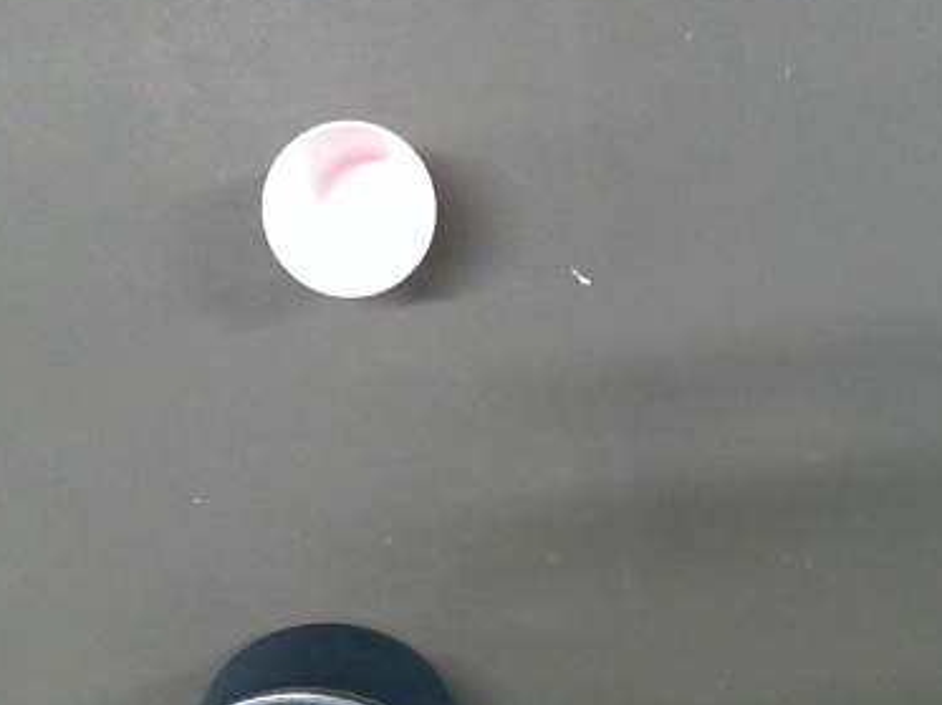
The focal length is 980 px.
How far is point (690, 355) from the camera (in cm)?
52.9
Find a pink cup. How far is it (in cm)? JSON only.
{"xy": [349, 208], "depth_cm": 50.2}
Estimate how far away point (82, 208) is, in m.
0.51
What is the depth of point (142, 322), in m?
0.52
